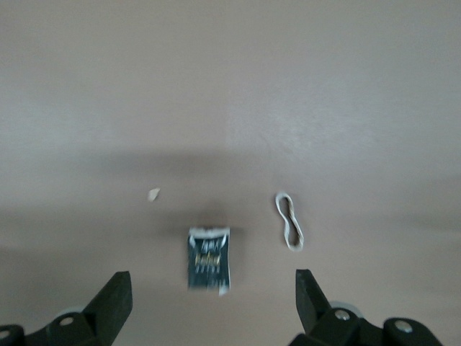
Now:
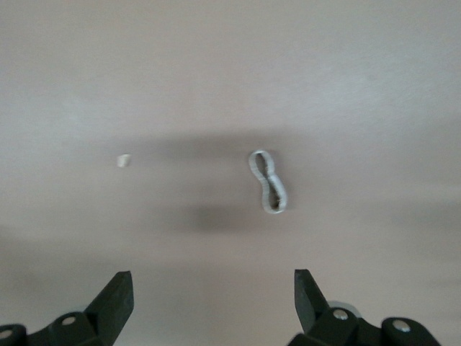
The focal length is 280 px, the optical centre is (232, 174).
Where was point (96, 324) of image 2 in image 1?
on the gripper
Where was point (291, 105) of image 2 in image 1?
[312, 157]
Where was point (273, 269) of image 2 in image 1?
[287, 300]
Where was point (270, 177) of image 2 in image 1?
[292, 218]
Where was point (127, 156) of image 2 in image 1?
[157, 191]
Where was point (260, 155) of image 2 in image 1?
[283, 197]
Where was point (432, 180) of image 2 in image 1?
[423, 226]
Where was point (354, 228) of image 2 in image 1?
[360, 265]
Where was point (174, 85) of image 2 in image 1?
[210, 131]
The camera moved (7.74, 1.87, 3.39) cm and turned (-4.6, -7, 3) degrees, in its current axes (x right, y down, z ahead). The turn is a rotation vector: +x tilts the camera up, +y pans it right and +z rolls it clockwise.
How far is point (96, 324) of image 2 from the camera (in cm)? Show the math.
In image 1: it moves with the camera, so can't triangulate
Estimated depth: about 11.2 cm
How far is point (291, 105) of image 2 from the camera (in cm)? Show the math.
In image 1: (312, 157)
Lens distortion: small
With the camera's turn undone = (312, 157) rotated by (4.6, 7, -3) degrees = (350, 128)
Disparity in x = 350 - 291 = 59 px
Pixels from centre = 350 - 232 = 118 px
Depth = (focal length * move right - pixels from centre * move ahead) / disparity = (280 * 7.74 - 118 * 3.39) / 59 = (2167.2 - 400.02) / 59 = 1767.18 / 59 = 30.0 cm
